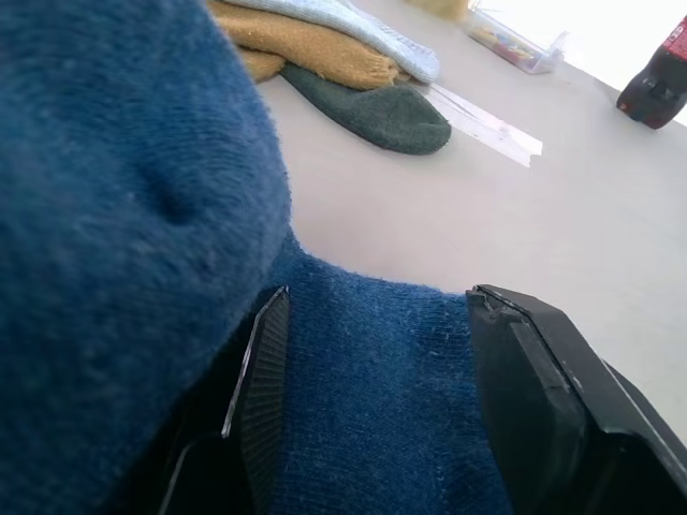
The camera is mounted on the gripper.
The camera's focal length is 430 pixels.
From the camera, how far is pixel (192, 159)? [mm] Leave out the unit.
57

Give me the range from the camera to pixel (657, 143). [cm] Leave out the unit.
43.0

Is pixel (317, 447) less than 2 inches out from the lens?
no

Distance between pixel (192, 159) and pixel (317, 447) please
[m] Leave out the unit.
0.060

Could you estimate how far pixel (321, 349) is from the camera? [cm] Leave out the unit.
9.9

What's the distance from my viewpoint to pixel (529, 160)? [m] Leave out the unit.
0.266

